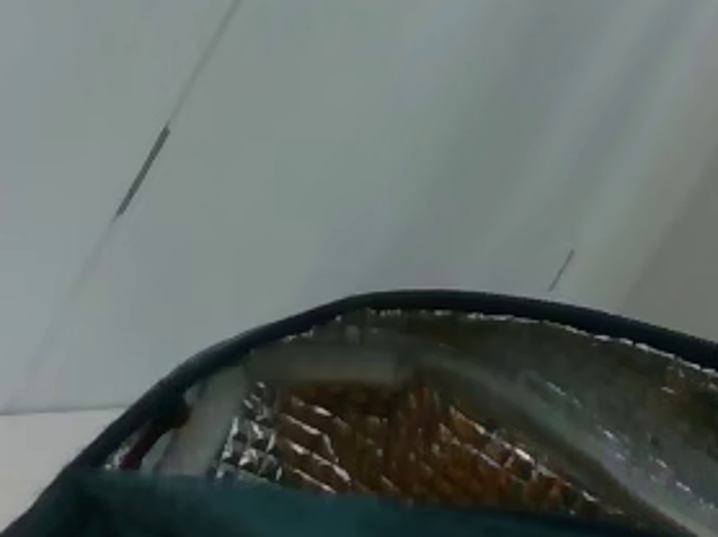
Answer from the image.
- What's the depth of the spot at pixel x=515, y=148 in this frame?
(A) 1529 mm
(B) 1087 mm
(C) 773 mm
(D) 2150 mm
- B
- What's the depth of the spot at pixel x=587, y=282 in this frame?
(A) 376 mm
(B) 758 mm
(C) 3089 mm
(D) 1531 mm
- D
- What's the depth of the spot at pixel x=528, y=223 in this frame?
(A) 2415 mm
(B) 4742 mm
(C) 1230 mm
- C
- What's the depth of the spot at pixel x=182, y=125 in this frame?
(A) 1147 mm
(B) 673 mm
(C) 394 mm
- B
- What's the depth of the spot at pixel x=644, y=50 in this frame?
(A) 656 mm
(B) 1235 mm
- B
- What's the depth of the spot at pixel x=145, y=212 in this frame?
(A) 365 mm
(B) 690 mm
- B
